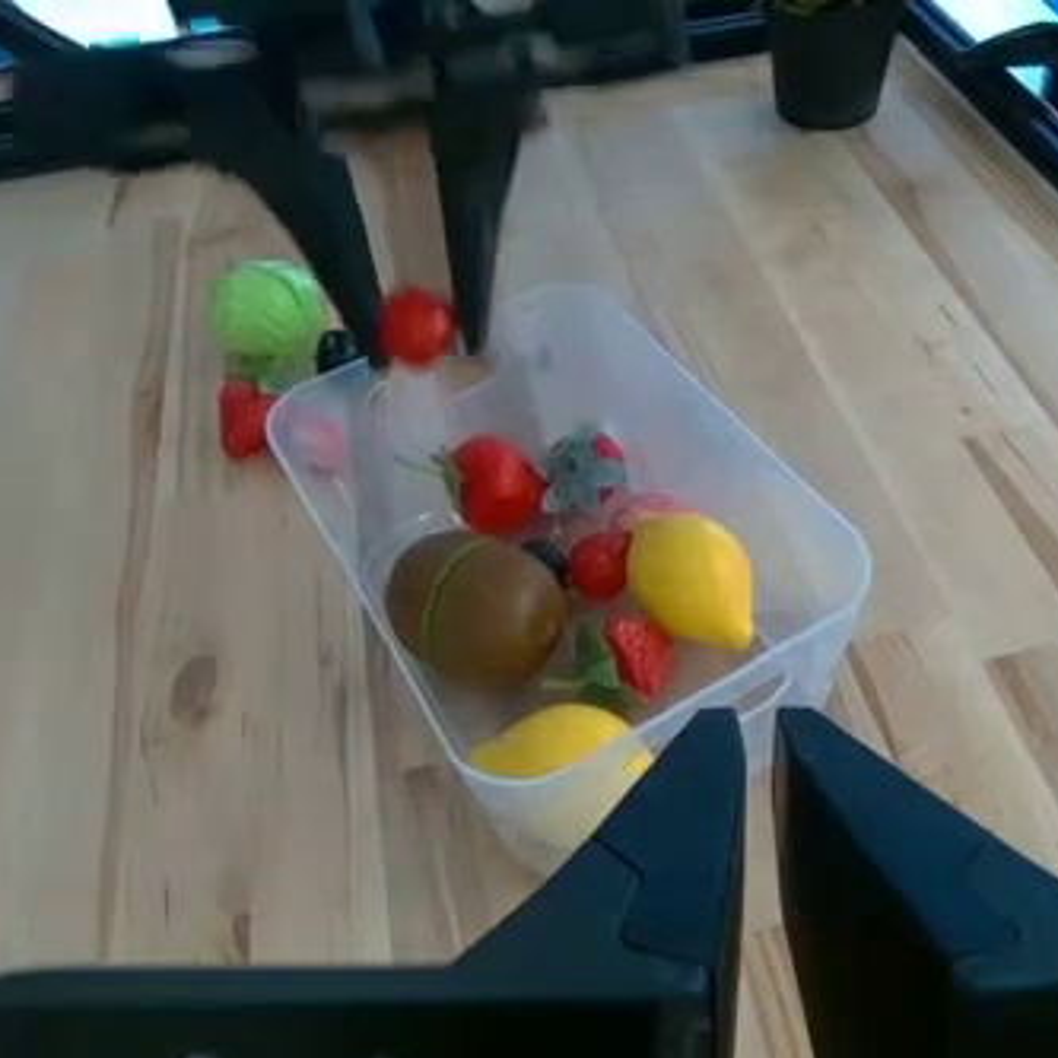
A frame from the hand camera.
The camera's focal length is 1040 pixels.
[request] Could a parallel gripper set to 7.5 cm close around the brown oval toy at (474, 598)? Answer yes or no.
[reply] yes
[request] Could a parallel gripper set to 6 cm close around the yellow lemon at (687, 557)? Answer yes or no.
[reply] yes
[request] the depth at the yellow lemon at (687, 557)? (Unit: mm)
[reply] around 331 mm
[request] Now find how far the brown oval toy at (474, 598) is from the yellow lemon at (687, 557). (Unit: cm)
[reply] around 7.7 cm
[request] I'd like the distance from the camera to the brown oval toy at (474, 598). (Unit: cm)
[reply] around 35.5 cm
